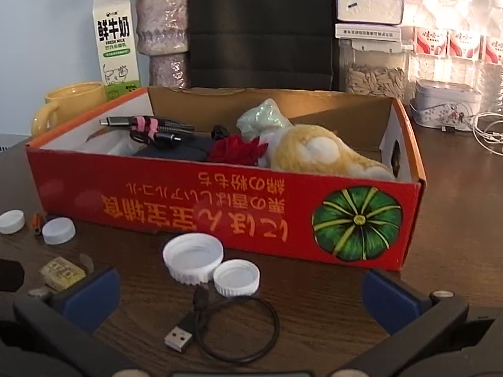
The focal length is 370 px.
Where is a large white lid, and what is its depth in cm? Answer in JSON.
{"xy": [192, 258], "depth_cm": 24.8}
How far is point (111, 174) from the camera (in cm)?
27.6
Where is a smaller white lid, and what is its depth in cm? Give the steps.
Location: (236, 278)
Endpoints: (213, 280), (260, 275)
Size in pixels = sqrt((260 - 213)^2 + (280 - 275)^2) = 47 px
Actual size: about 3.0 cm
Depth = focal length * actual size / size in pixels = 370 * 3.0 / 47 = 23.6 cm
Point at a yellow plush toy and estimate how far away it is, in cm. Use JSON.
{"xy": [322, 152], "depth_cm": 26.1}
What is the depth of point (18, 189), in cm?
38.6
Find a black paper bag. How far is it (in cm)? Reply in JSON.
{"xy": [263, 6], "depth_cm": 56.8}
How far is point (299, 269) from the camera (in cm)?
25.2
